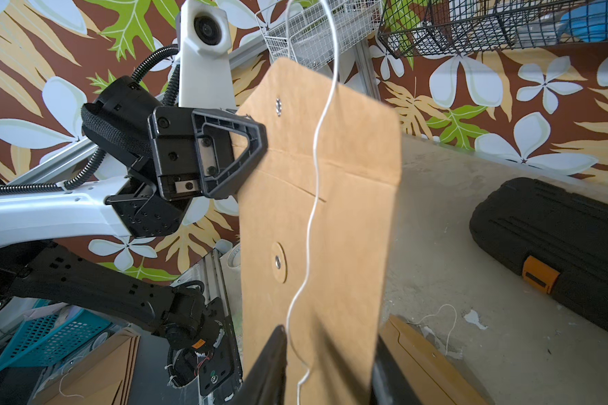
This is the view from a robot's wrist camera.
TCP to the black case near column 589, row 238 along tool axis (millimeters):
203
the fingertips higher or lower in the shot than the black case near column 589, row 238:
lower
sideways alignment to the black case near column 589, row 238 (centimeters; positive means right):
+36.5
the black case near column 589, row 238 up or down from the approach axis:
down
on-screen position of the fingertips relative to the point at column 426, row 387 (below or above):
above
